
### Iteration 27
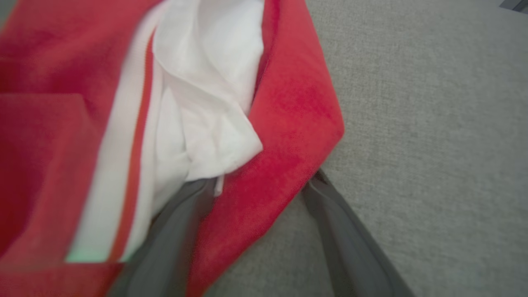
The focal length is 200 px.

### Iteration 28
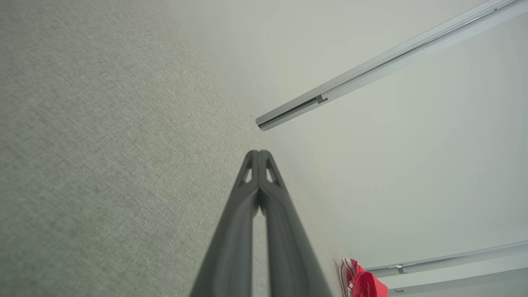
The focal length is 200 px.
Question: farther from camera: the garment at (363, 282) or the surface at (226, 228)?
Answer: The garment at (363, 282).

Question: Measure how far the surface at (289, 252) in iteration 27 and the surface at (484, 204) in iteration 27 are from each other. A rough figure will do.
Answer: 91 mm.

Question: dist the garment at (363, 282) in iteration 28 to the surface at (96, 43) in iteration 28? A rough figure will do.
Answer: 623 mm.

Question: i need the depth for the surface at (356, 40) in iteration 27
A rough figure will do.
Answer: 139 mm.

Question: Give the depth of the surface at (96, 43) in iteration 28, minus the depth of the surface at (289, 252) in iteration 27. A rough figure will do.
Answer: 102 mm.

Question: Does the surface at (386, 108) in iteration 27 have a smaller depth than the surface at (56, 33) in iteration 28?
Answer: Yes.

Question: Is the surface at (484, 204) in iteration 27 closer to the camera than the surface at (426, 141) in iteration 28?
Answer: Yes.

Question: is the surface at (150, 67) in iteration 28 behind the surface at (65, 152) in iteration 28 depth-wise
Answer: Yes.

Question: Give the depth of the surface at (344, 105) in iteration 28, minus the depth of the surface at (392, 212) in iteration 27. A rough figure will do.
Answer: 606 mm.

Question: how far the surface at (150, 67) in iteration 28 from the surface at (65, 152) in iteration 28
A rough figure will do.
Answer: 135 mm.

